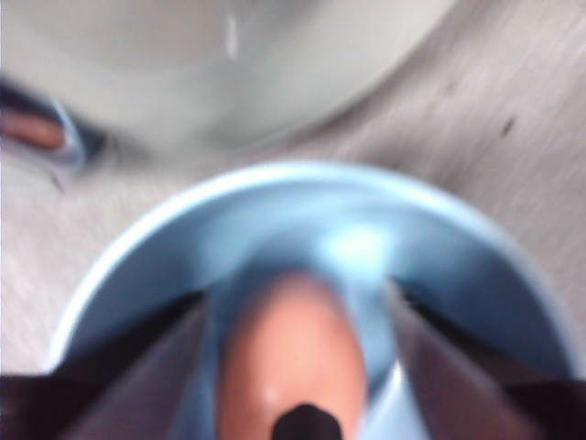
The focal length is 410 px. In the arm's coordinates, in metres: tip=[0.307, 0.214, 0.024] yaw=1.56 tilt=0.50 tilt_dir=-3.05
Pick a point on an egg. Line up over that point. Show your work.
Egg: at (291, 357)
Where the gripper would land: (300, 298)
Error right in the picture ≈ -0.001 m
Error up in the picture ≈ -0.013 m
Picture right, in the arm's axes = (cos(yaw), sin(yaw)) = (cos(1.56), sin(1.56)) = (0.011, 1.000)
Picture up, in the arm's axes = (-sin(yaw), cos(yaw)) = (-1.000, 0.011)
Move = error right × picture right + error up × picture up = -0.001 × (0.011, 1.000) + (-0.013) × (-1.000, 0.011) = (0.013, -0.001) m
Goal = tip + move = (0.307, 0.214) + (0.013, -0.001) = (0.320, 0.213) m
Distance to move = √(0.013² + (-0.001)²) = 0.013 m
Lined up before the move (within 0.02 m)? 0.013 < 0.02, so yes
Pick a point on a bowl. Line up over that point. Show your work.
Bowl: at (147, 275)
Where the gripper would land: (300, 298)
Error right in the picture ≈ -0.037 m
Error up in the picture ≈ 0.008 m
Picture right, in the arm's axes = (cos(yaw), sin(yaw)) = (cos(1.56), sin(1.56)) = (0.011, 1.000)
Picture up, in the arm's axes = (-sin(yaw), cos(yaw)) = (-1.000, 0.011)
Move = error right × picture right + error up × picture up = -0.037 × (0.011, 1.000) + 0.008 × (-1.000, 0.011) = (-0.008, -0.037) m
Goal = tip + move = (0.307, 0.214) + (-0.008, -0.037) = (0.299, 0.177) m
Distance to move = √((-0.008)² + (-0.037)²) = 0.038 m
Lined up before the move (within 0.02 m)? 0.038 ≥ 0.02, so no
